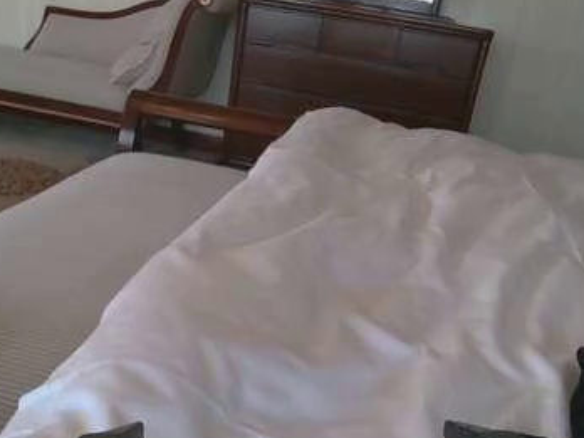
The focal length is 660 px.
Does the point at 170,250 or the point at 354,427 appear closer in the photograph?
the point at 354,427

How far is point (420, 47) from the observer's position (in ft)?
10.048

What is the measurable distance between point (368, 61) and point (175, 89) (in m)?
0.896

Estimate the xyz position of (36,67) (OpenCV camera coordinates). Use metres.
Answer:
(-1.242, -0.728, 3.228)

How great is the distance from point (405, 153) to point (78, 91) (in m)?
2.105

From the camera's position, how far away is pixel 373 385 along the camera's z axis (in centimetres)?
52.1

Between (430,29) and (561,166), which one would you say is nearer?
(561,166)

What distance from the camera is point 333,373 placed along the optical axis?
0.517m

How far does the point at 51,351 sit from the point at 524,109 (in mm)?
3187

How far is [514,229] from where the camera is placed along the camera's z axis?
0.962m

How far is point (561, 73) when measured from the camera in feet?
11.310

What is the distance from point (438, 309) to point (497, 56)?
305.7cm

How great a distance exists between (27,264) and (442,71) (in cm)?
243.6

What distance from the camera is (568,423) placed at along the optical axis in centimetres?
48.8

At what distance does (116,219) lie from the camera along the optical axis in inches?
49.94

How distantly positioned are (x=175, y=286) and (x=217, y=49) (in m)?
2.956

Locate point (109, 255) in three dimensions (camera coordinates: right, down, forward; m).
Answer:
(-0.305, 0.062, 1.095)

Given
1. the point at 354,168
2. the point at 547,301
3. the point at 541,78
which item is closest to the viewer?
the point at 547,301

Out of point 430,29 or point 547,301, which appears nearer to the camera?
point 547,301

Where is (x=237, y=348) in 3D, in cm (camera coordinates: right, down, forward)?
(-4.0, 9.5, 47.9)

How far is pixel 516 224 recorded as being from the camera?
98.1cm

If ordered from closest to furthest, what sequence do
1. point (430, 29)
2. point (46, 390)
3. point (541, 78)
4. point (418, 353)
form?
point (46, 390) → point (418, 353) → point (430, 29) → point (541, 78)

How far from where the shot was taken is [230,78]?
3.252m
